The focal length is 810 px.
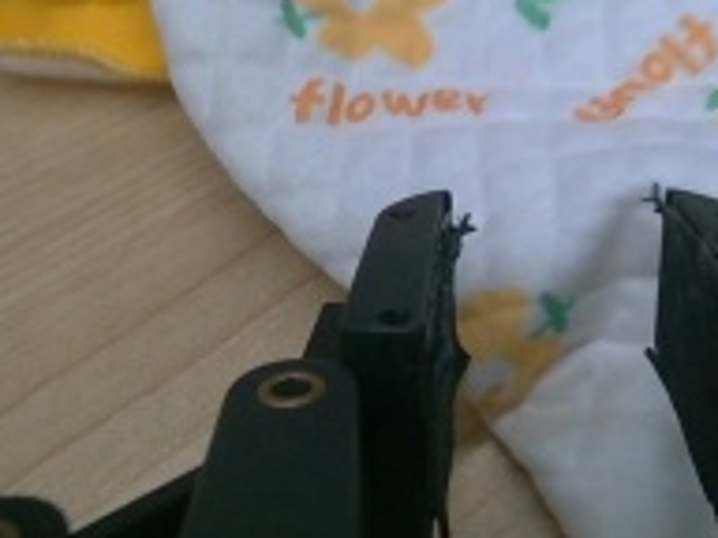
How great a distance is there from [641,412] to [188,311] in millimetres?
74

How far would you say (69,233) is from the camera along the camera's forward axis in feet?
0.472

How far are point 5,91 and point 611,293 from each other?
118 mm

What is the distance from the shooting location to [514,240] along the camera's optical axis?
0.313 feet

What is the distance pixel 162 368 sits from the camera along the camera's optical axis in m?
0.133

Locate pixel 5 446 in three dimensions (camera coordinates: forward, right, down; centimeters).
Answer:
(13.1, -5.2, 2.6)

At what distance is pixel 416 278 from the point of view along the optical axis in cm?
8.0

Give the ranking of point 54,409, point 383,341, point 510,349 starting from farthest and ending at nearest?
point 54,409 → point 510,349 → point 383,341

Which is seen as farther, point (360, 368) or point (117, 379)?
point (117, 379)

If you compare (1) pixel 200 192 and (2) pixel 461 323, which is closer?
(2) pixel 461 323

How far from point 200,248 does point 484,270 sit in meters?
0.060

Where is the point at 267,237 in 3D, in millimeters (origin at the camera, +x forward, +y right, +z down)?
(140, -15, -6)

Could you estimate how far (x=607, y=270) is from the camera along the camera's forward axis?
3.80 inches

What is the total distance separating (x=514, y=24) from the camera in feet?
0.444

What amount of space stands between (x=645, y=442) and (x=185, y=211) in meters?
0.086

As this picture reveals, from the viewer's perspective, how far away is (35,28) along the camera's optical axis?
6.01 inches

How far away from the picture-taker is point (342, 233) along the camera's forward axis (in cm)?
10.5

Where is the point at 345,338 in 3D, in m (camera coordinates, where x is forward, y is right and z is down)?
(0.074, -0.001, 0.006)

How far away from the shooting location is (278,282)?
136mm

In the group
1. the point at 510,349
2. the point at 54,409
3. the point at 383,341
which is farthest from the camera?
the point at 54,409

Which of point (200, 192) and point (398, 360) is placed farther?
point (200, 192)

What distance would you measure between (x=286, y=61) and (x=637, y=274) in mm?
69
